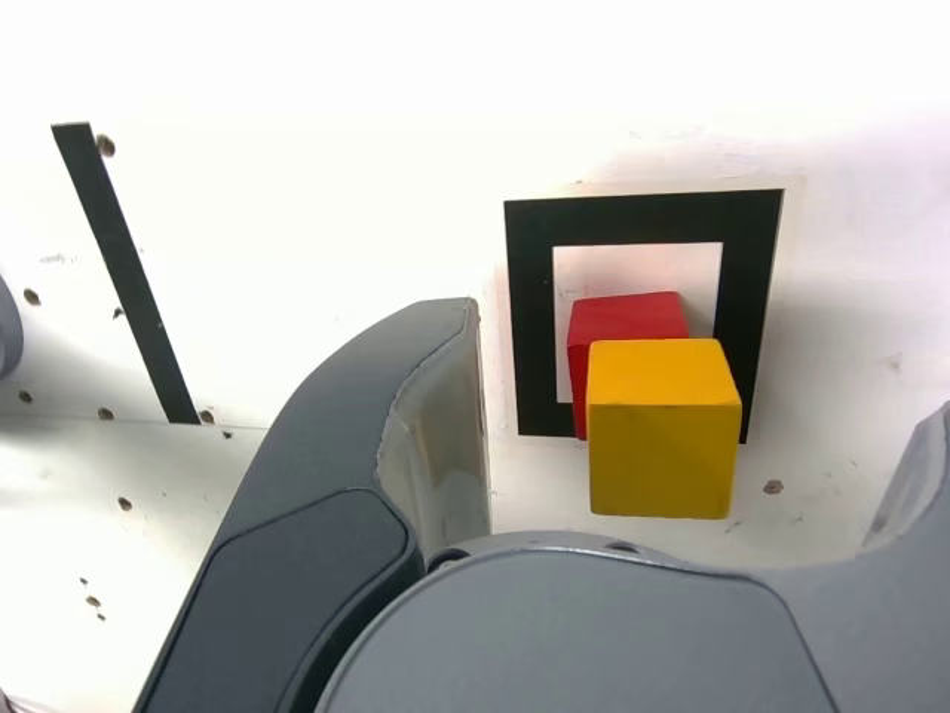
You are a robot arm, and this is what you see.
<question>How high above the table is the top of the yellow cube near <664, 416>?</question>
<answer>~3.1 inches</answer>
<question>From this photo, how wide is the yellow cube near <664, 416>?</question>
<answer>~1.6 inches</answer>
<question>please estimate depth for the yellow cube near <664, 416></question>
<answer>~6.3 inches</answer>
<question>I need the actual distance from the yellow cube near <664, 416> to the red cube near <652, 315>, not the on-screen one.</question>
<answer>~2.3 inches</answer>
